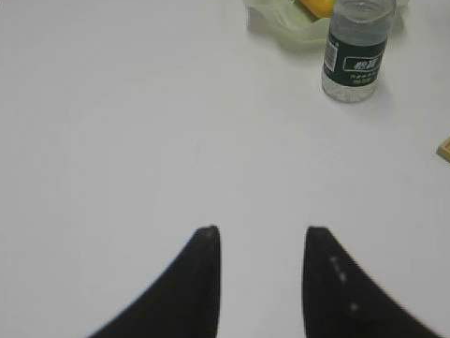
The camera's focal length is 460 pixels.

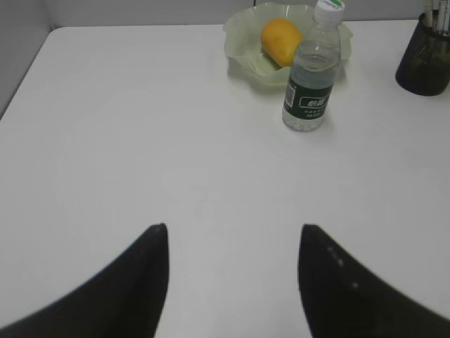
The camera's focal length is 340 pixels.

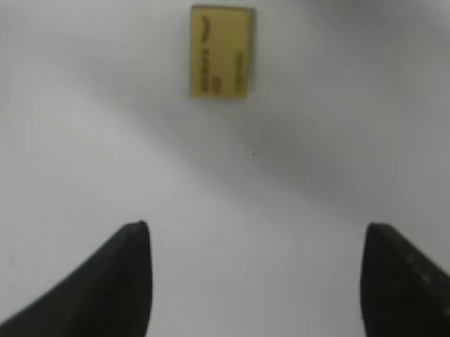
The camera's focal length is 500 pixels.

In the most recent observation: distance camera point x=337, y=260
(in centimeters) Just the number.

21.9

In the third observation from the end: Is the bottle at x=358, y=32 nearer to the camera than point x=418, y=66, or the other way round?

bottle at x=358, y=32

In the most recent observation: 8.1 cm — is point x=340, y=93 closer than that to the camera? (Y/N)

N

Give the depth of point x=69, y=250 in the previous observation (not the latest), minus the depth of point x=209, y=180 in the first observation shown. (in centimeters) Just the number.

-6.9

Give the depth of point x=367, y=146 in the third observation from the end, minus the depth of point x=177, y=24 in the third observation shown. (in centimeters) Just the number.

26.7

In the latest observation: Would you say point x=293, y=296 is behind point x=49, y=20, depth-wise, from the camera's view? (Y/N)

Y

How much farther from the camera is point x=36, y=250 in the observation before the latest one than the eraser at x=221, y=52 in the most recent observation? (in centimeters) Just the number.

18.8

